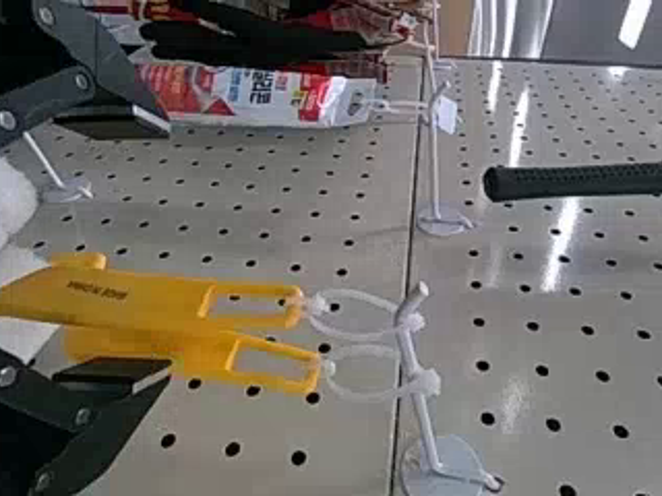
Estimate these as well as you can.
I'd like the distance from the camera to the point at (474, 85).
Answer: around 52.2 centimetres
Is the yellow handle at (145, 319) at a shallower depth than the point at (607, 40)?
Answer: yep
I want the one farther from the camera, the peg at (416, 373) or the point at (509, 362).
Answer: the point at (509, 362)
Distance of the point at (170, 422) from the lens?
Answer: around 21.0 centimetres
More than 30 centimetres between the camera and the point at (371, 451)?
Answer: nope
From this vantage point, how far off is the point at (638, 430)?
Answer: around 19.2 centimetres
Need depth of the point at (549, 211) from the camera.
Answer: around 32.1 centimetres
